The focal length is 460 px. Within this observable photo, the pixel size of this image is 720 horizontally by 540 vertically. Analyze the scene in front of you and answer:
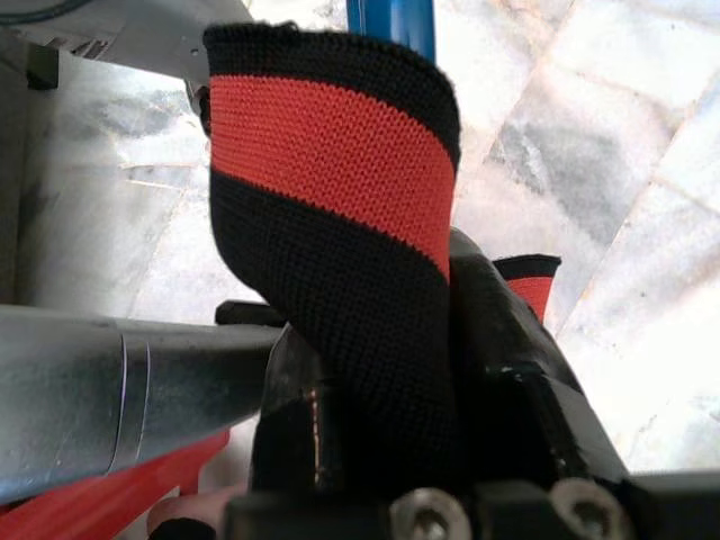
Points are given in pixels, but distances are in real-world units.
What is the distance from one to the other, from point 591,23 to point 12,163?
1067 mm

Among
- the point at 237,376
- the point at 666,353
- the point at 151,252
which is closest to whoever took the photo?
the point at 237,376

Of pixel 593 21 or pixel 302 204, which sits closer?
pixel 302 204

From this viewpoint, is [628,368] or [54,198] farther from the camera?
[54,198]

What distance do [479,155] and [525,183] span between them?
0.300ft

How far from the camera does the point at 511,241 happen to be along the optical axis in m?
0.76

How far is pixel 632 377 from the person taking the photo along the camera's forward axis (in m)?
0.71

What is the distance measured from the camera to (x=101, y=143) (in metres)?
0.88

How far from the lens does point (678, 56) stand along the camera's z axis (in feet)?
2.48

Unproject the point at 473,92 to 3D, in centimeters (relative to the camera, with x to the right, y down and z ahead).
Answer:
(20.0, -30.3, 79.7)

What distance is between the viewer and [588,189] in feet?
2.46

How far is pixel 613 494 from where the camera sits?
63 mm

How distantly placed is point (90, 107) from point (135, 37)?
2.364 feet

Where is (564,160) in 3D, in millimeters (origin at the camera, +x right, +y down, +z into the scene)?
(345, -176, 761)

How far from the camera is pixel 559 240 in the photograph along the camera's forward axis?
748 millimetres

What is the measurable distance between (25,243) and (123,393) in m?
0.84

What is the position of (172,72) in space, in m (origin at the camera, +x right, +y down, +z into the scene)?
(-0.157, -0.162, 0.382)

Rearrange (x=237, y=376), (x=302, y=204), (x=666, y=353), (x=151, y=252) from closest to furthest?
(x=302, y=204) < (x=237, y=376) < (x=666, y=353) < (x=151, y=252)

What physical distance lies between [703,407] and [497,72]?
63.4cm

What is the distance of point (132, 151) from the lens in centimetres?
87.1

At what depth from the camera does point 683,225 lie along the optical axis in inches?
28.60

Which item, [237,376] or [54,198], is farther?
[54,198]

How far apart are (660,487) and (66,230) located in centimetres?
102.4
